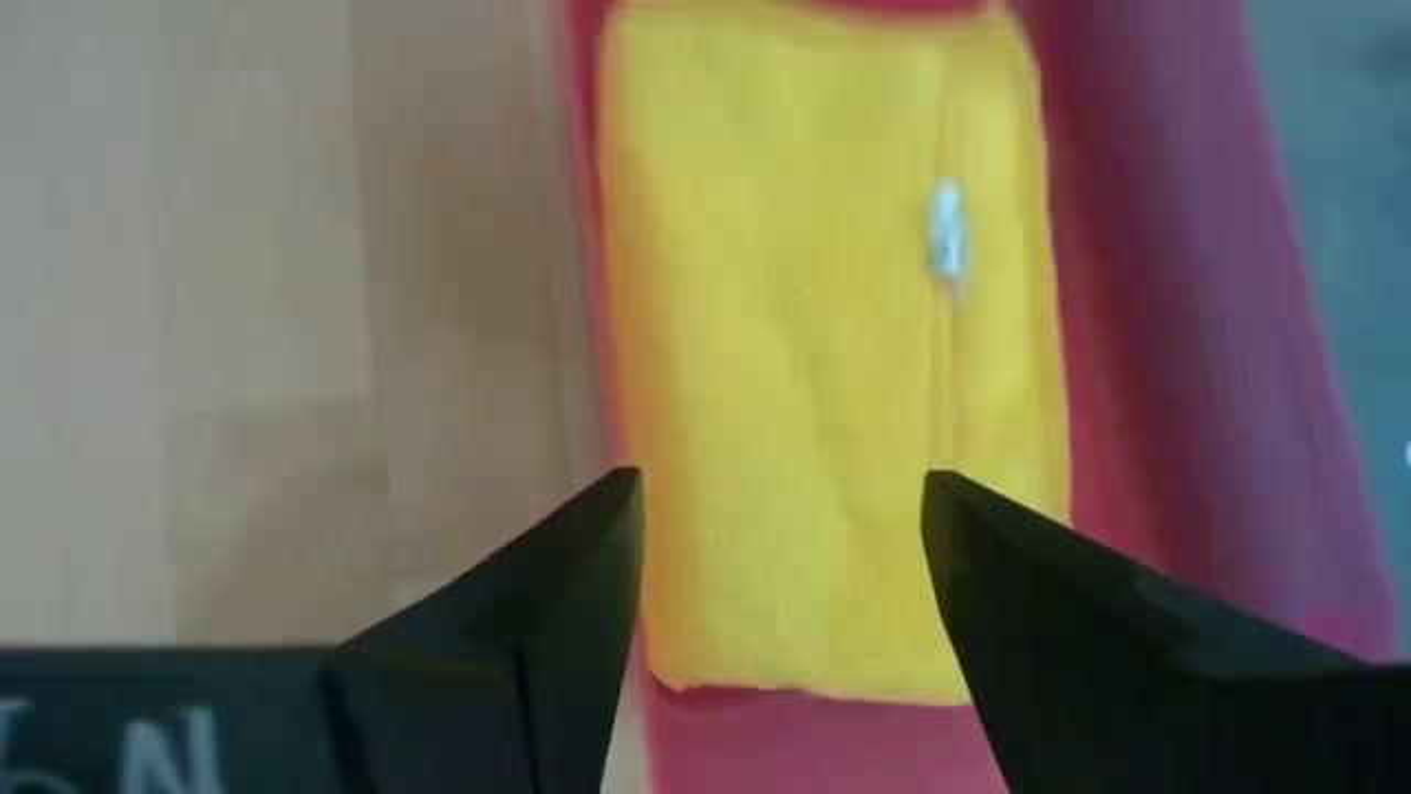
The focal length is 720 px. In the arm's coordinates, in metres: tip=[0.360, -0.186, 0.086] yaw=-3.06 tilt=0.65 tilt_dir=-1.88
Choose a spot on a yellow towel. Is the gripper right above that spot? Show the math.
Yellow towel: at (816, 331)
Where the gripper would land: (706, 534)
Gap right in the picture ≈ 0.025 m
Gap up in the picture ≈ 0.044 m
Picture right, in the arm's axes = (cos(yaw), sin(yaw)) = (cos(-3.06), sin(-3.06)) = (-0.997, -0.082)
Picture up, in the arm's axes = (-sin(yaw), cos(yaw)) = (0.082, -0.997)
Move = gap right * picture right + gap up * picture up = 0.025 * (-0.997, -0.082) + 0.044 * (0.082, -0.997) = (-0.021, -0.046) m
New position = tip + move = (0.360, -0.186) + (-0.021, -0.046) = (0.339, -0.232) m
Distance to move = sqrt((-0.021)^2 + (-0.046)^2) = 0.051 m
Lined up (within 0.02 m)? 0.051 >= 0.02, so no
